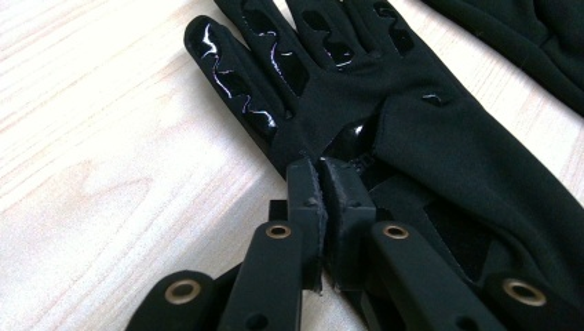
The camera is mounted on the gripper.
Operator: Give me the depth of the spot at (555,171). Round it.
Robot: 5 inches
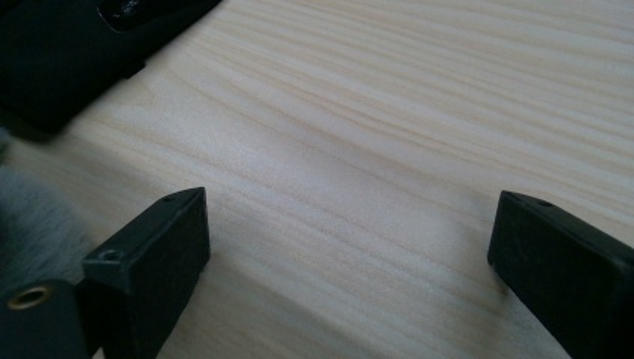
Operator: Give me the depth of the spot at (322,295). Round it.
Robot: 4 inches
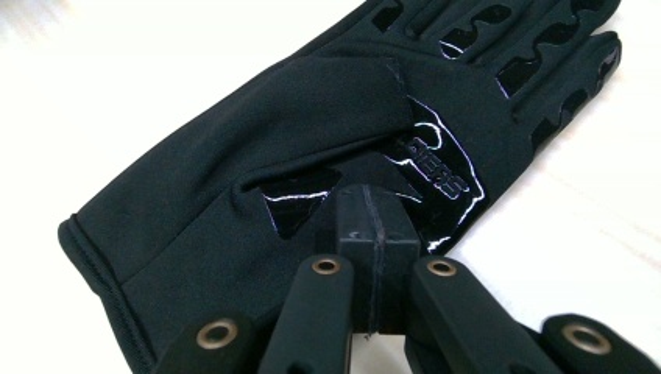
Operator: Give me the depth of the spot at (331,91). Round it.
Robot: 5 inches
